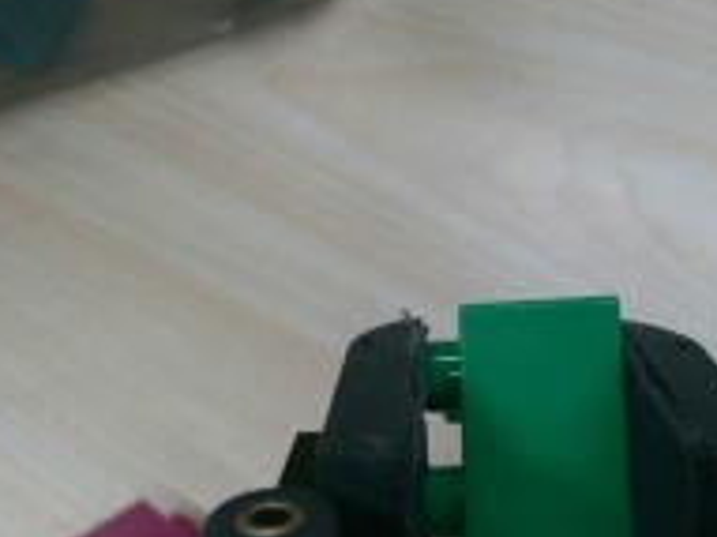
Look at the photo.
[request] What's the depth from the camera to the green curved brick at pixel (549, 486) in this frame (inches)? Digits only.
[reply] 3.6
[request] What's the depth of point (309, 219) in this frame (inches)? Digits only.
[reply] 7.4
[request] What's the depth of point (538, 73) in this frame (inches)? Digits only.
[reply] 7.6
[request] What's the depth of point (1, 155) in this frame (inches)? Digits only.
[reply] 8.4
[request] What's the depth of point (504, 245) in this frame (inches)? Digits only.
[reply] 6.9
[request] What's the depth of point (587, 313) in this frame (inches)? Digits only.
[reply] 3.9
